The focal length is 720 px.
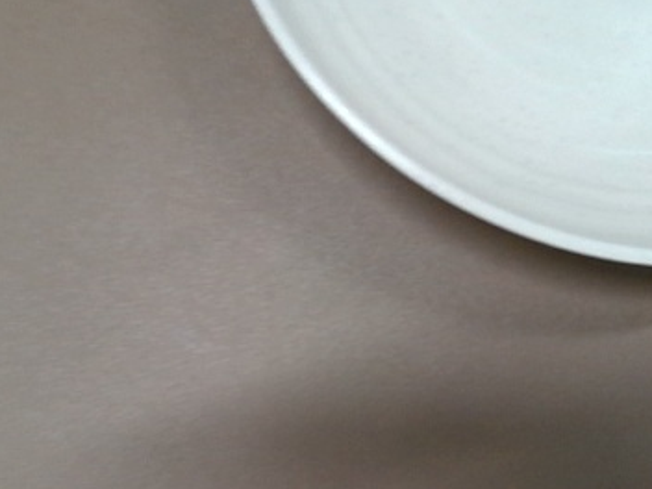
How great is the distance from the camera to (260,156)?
0.175 metres

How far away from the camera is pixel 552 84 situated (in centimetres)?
17.0

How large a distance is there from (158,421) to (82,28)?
0.097 m

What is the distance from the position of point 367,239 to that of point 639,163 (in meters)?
0.064

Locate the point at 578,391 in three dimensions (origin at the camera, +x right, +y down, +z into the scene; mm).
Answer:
(59, 34, 164)

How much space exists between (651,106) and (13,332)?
15.9 centimetres

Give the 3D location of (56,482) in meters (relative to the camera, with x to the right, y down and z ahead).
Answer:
(-0.064, 0.056, 0.164)

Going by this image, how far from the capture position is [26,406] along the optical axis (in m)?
0.167

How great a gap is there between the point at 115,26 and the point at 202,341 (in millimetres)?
80

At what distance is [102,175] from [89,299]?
0.030 metres

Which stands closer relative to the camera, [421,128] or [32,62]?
[421,128]

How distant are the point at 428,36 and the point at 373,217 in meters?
0.043

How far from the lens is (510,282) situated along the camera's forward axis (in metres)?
0.168

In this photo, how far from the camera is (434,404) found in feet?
0.539

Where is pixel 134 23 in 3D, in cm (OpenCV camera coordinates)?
(-4.7, -5.4, 18.1)

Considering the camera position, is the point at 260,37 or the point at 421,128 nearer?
the point at 421,128

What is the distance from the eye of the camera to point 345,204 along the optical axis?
17.3 centimetres

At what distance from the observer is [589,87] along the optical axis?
0.170 metres

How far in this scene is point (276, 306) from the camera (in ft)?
0.555

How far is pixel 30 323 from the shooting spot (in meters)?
0.170
